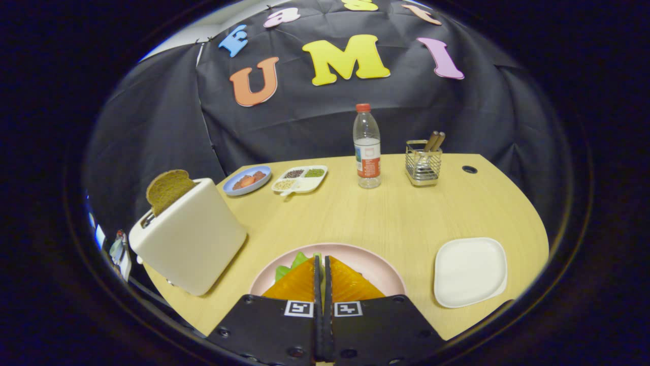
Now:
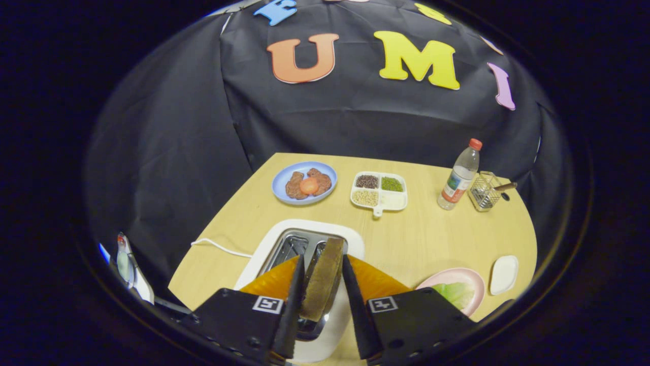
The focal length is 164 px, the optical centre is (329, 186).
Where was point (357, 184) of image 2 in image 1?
[284, 176]
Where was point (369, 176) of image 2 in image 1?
[299, 170]
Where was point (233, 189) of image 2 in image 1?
hidden
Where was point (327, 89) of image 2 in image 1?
[275, 105]
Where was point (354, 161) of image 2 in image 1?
[296, 162]
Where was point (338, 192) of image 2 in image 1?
[269, 185]
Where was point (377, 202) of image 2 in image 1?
[291, 186]
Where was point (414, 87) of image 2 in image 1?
[345, 86]
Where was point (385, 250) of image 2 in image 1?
[279, 224]
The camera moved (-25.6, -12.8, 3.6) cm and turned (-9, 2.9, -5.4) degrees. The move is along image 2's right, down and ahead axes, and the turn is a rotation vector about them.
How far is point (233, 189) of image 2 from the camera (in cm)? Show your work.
In image 1: hidden, so can't triangulate
Depth ≈ 82.4 cm
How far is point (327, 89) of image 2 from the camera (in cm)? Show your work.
In image 1: (275, 105)
Lens distortion: too large to triangulate
Depth ≈ 57.2 cm
